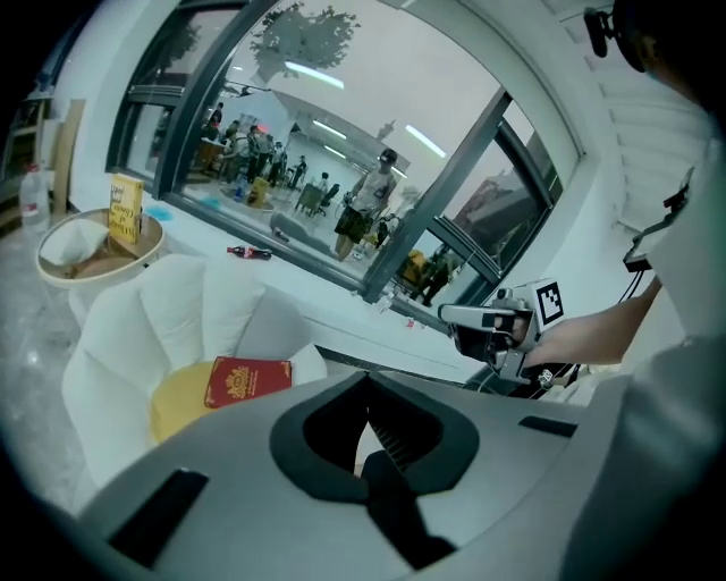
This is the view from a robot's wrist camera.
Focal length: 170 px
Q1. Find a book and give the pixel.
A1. (x=247, y=381)

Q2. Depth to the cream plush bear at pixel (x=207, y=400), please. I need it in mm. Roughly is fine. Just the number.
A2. Not in this picture

